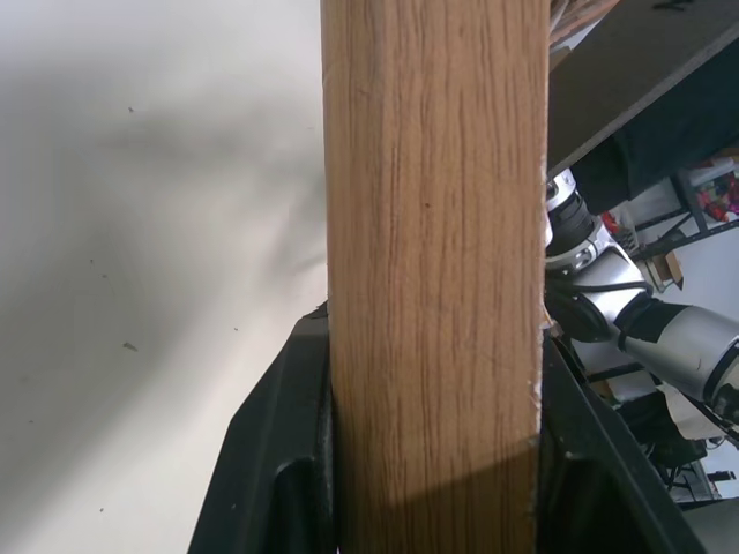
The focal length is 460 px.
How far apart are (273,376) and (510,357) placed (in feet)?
0.119

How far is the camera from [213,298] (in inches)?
9.74

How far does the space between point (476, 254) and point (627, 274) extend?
0.388 m

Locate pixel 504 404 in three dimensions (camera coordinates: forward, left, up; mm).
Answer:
(62, -19, -17)

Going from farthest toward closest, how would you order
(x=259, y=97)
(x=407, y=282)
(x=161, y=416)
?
(x=259, y=97) → (x=161, y=416) → (x=407, y=282)

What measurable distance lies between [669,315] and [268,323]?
0.323 meters

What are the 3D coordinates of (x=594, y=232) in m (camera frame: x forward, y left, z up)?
(0.384, -0.193, 0.039)

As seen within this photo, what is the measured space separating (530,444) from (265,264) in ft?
0.804

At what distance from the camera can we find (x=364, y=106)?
2.52 inches

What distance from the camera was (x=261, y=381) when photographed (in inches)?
2.81

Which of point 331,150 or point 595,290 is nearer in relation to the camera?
point 331,150

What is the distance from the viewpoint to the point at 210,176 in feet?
0.915

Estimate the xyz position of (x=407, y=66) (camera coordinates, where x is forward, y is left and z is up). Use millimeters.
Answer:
(63, -6, 29)

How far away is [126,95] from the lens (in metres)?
0.249

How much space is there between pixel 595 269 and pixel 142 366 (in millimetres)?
355

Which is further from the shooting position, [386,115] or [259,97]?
[259,97]

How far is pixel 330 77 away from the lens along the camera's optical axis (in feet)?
0.226

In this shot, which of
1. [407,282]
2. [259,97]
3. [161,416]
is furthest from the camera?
[259,97]

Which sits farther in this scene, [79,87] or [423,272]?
[79,87]

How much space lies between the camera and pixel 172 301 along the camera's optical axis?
8.90 inches

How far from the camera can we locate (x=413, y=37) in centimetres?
6.2

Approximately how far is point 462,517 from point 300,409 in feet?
0.088

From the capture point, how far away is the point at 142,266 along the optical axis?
220mm
